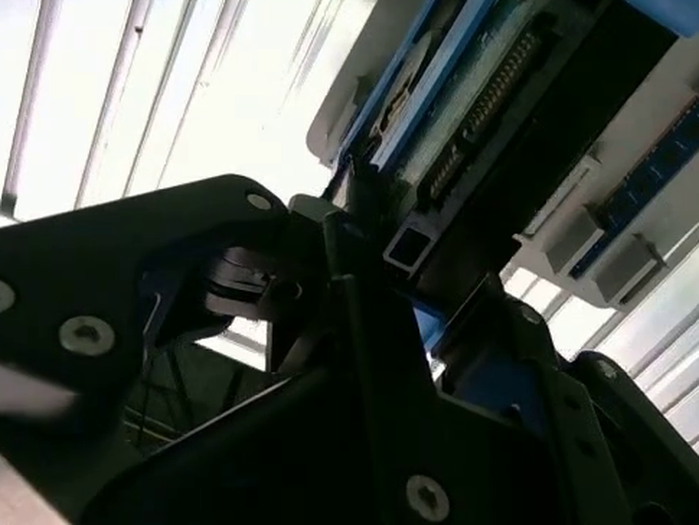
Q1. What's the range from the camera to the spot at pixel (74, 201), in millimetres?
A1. 321

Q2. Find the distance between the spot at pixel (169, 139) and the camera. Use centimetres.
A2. 29.6

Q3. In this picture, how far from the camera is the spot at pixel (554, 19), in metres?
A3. 0.102

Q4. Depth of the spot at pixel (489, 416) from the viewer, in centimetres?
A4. 8.9

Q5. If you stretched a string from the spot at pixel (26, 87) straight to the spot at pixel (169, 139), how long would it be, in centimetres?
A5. 7.3

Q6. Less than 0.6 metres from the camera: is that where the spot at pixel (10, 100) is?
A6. yes

